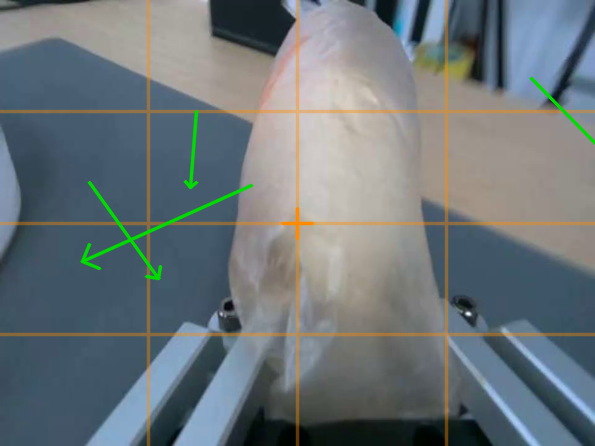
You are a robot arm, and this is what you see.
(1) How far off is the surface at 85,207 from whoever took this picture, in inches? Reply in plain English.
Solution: I'd estimate 8.1in.
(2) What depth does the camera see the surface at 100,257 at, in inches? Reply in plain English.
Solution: Depth: 7.1in.
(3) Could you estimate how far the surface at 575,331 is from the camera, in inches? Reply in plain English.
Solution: 6.6in, roughly.
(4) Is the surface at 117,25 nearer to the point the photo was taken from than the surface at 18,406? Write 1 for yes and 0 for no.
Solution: 0
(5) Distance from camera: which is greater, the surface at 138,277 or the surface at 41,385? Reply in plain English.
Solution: The surface at 138,277, I'd say.
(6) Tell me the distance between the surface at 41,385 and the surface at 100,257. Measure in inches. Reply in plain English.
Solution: Estimated: 2.4in.
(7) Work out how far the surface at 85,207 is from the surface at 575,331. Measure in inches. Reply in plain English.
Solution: 12.1in or so.
